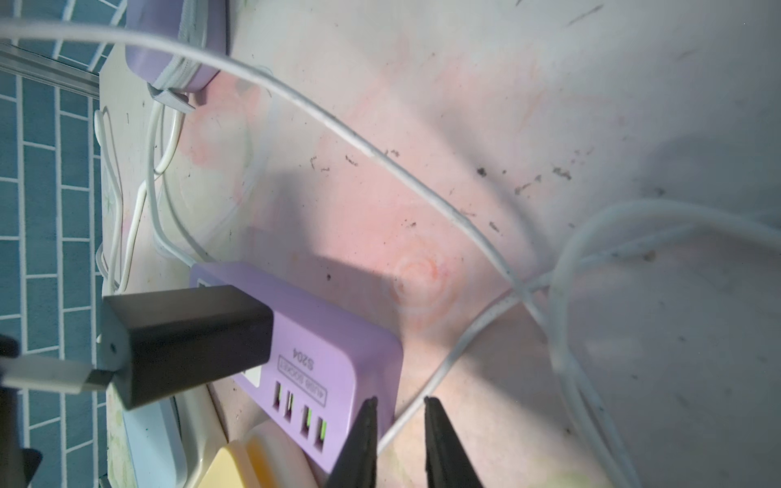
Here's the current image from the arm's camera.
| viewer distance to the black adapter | 10.3 cm |
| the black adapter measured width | 4.1 cm |
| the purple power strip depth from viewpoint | 10.9 cm |
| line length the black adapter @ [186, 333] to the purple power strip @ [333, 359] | 5.6 cm |
